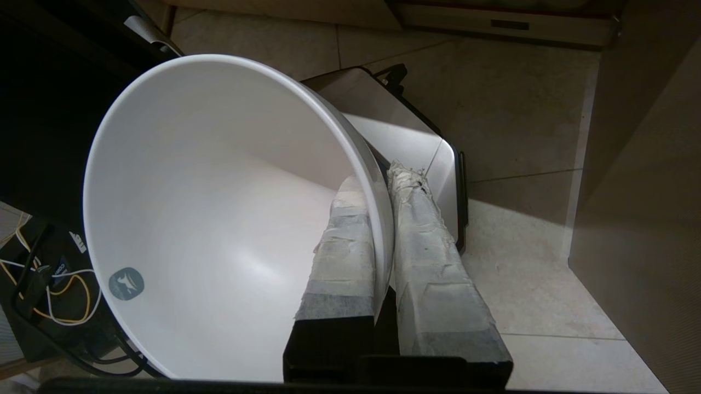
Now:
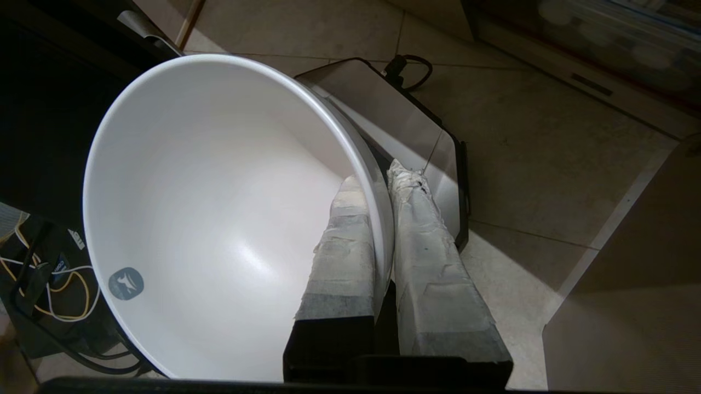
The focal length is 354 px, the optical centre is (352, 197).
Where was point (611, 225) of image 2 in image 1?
[578, 143]
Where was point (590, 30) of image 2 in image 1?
out of view
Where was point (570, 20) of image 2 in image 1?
out of view
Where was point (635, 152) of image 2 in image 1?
[573, 74]
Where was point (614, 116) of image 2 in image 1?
[543, 51]
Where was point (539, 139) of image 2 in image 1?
[487, 92]
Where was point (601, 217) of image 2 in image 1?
[567, 139]
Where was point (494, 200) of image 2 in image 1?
[467, 158]
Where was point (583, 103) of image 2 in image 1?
[513, 49]
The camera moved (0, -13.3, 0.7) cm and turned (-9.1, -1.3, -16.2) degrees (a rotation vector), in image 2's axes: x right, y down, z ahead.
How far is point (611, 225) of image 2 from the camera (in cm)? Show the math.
Match in image 1: (578, 143)
Lens distortion: small
With the camera's turn undone = (578, 143) rotated by (9.1, 1.3, 16.2) degrees = (609, 153)
Parallax in y = 153 - 225 = -72 px
Pixels from centre = 153 - 197 = -44 px
Depth = (focal length · move down - pixels from centre · move ahead) / parallax = (354 · (-13.3) - (-44) · 0.7) / (-72) = (-4708.2 - (-30.8)) / (-72) = -4677.4 / (-72) = 65.0 cm
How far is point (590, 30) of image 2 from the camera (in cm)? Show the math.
Match in image 1: out of view, so can't triangulate
Depth ≈ 49.4 cm
